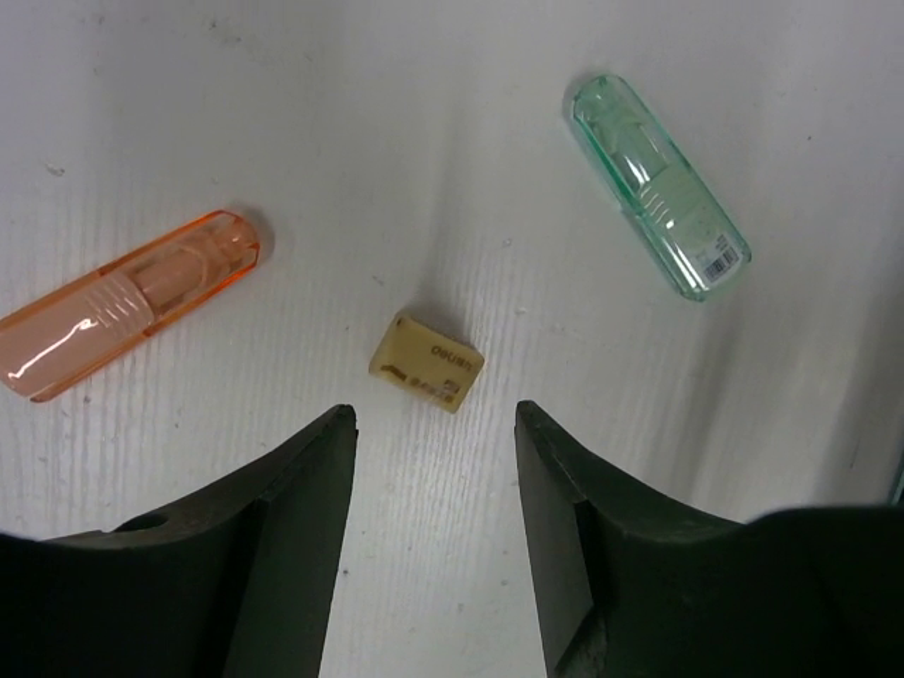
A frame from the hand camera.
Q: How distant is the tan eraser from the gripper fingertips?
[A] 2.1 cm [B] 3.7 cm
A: B
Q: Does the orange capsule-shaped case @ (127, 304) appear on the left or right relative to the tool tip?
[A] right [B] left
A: B
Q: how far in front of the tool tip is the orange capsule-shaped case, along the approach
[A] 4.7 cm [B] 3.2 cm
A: B
